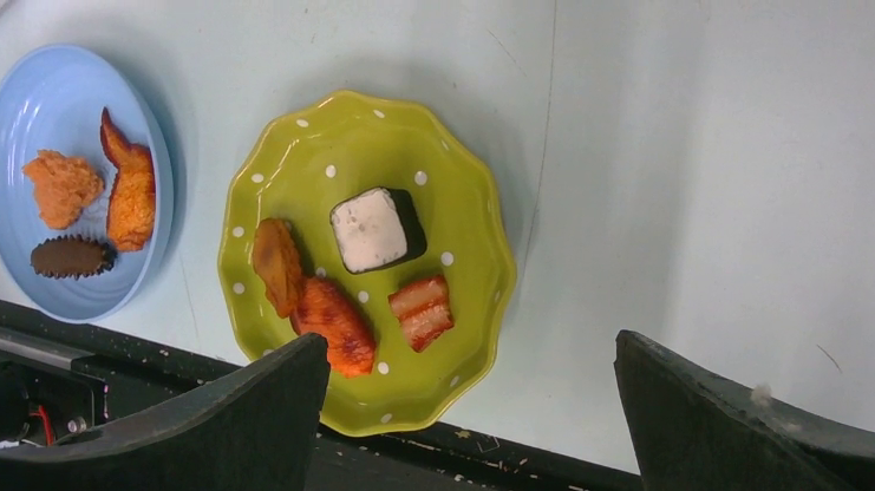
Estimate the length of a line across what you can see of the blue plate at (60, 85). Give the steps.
Physical size ~ 19.6 cm
Opposite edges: (32, 52), (118, 308)
Size in pixels = sqrt((118 - 32)**2 + (308 - 52)**2) = 270 px
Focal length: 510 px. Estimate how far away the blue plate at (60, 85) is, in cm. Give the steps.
Depth = focal length * physical size / size in pixels = 510 * 19.6 / 270 = 37.0 cm
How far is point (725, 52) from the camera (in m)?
0.229
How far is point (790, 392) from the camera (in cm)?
23.4
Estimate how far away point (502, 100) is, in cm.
26.9
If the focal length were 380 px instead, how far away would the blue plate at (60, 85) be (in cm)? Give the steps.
Depth = focal length * physical size / size in pixels = 380 * 19.6 / 270 = 27.6 cm
